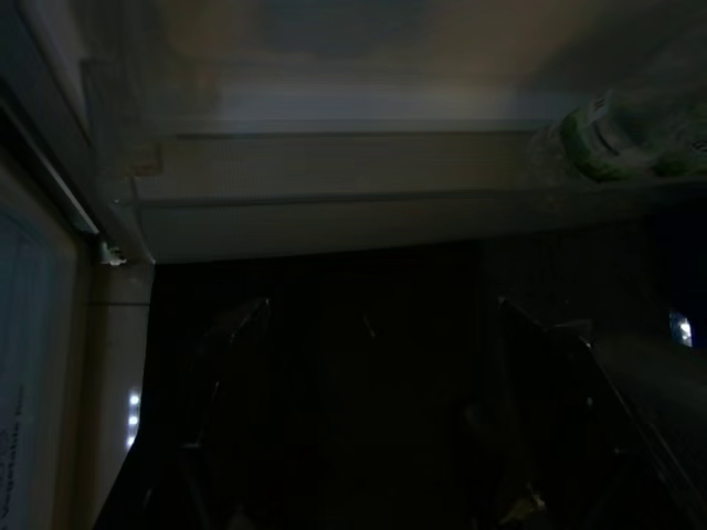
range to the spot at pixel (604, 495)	6.7 cm
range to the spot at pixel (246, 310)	9.9 cm
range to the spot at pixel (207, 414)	6.9 cm
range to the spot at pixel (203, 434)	6.7 cm
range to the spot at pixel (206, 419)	6.9 cm
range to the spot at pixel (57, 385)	46.5 cm
